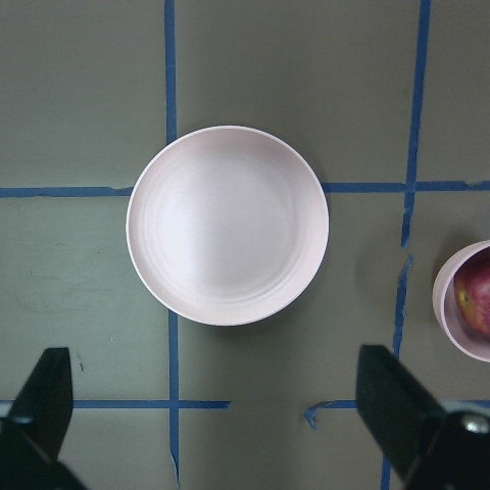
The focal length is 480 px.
The bowl @ column 228, row 224 sits 13.2 in from the gripper's fingertips.
The along-axis distance from the fingertips to the apple works out to 11.5 in.
The apple lies to the gripper's right.
